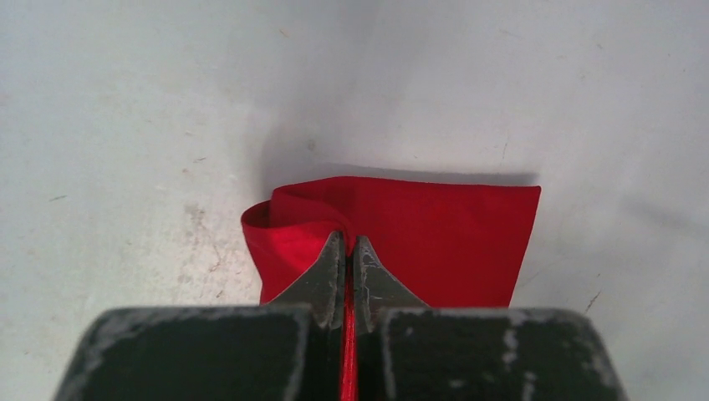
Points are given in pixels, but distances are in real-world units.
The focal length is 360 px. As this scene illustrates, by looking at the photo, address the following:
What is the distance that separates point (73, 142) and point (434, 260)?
0.650 ft

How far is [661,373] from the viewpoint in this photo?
1.043ft

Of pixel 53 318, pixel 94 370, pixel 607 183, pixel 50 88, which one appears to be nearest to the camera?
pixel 94 370

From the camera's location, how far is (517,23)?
17.9 centimetres

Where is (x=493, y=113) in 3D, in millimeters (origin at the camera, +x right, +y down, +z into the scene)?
(75, -49, 196)

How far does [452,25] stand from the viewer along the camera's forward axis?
0.17 m

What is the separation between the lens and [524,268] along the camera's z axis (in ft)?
0.80

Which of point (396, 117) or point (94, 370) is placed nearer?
point (94, 370)

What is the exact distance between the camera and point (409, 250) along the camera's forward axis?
215 mm

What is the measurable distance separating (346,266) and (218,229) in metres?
0.11

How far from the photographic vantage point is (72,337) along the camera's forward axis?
20.4 cm

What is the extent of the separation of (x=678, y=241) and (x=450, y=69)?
222 mm

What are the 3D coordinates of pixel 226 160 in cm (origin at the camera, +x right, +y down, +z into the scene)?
(-6.5, -2.1, 18.1)

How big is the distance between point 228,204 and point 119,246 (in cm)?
6.1

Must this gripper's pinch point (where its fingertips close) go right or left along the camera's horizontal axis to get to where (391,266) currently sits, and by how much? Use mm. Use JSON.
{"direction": "right", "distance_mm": 23}

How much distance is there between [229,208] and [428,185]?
0.11 meters

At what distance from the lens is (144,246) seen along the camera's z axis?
0.625 feet

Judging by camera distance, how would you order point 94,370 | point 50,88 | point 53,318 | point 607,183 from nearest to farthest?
point 94,370
point 50,88
point 53,318
point 607,183

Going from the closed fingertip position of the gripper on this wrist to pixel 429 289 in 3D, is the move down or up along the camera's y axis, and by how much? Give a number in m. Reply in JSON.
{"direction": "down", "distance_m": 0.038}

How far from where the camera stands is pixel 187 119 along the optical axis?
0.558 ft

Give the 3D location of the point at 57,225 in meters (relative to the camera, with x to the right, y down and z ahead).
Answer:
(-0.150, 0.012, 0.178)

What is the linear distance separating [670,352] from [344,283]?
14.23 inches

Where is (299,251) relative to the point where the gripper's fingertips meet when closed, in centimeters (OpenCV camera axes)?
(-2.5, 0.5, 1.6)

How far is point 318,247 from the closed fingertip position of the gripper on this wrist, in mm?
21

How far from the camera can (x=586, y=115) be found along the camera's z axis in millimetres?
206

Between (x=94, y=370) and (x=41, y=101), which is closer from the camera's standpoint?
(x=94, y=370)

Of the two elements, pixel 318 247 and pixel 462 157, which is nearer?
pixel 318 247
